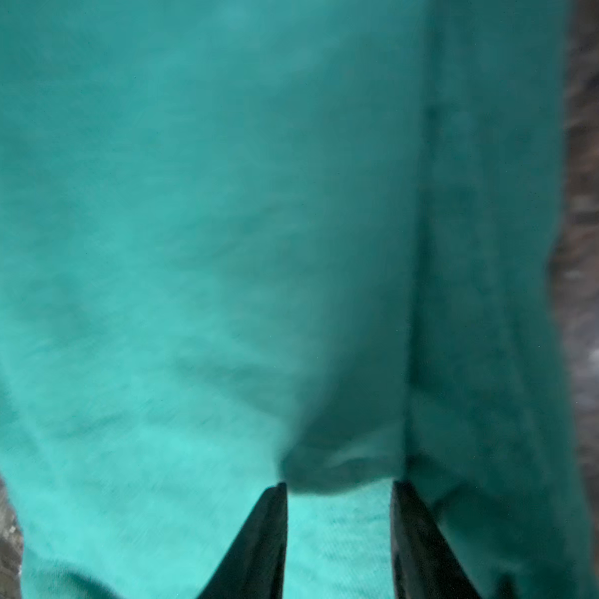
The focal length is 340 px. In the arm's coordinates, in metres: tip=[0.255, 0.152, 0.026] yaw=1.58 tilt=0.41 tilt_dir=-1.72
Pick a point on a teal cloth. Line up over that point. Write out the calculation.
Teal cloth: pixel (207, 217)
Where the gripper would land: (342, 483)
Error right in the picture ≈ -0.029 m
Error up in the picture ≈ 0.071 m
Picture right, in the arm's axes = (cos(yaw), sin(yaw)) = (cos(1.58), sin(1.58)) = (-0.009, 1.000)
Picture up, in the arm's axes = (-sin(yaw), cos(yaw)) = (-1.000, -0.009)
Move = error right × picture right + error up × picture up = -0.029 × (-0.009, 1.000) + 0.071 × (-1.000, -0.009) = (-0.071, -0.030) m
New position = tip + move = (0.255, 0.152) + (-0.071, -0.030) = (0.184, 0.122) m
Length of the move = √((-0.071)² + (-0.030)²) = 0.077 m
Lined up before moving (within 0.02 m)? 0.077 ≥ 0.02, so no
